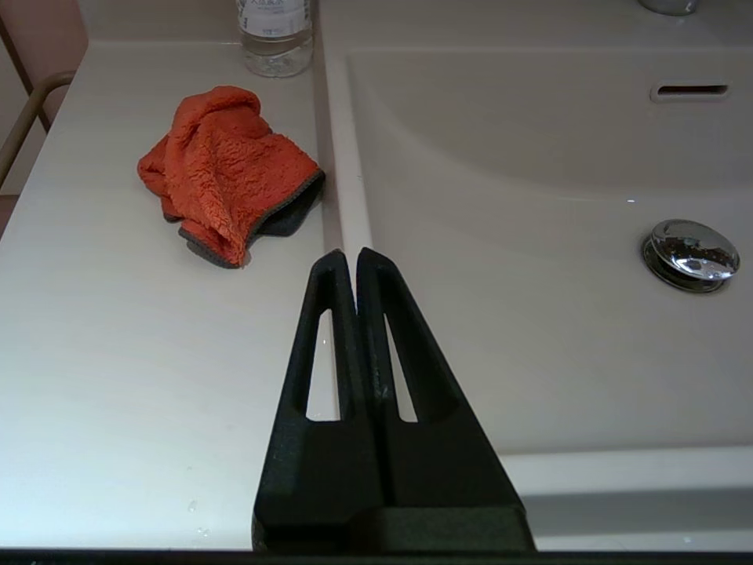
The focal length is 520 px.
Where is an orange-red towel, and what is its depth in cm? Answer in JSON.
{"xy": [234, 181], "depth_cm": 32.5}
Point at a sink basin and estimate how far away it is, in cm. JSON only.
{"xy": [530, 142], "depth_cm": 44.8}
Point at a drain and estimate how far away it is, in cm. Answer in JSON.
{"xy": [691, 256], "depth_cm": 41.3}
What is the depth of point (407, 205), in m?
0.413
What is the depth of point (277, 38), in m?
0.449
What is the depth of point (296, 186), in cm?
33.6
